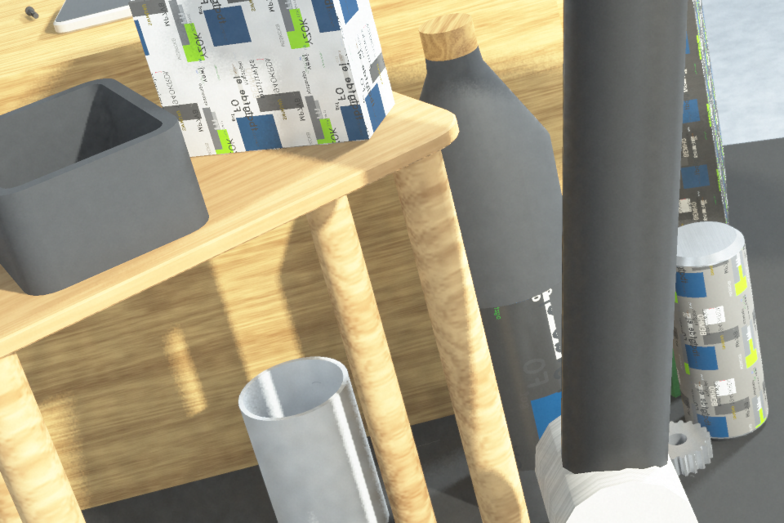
| closer one (the mug at <313, 444>, the tray at <94, 192>) | the tray |
| camera depth of the can at <717, 333> | 35 inches |
| the point at <520, 488> range from camera | 30 inches |
| Euclidean distance the point at <258, 24> to the can at <717, 333> | 14 inches |
| closest to lens, the point at <258, 24> or the point at <701, 469> | the point at <258, 24> |
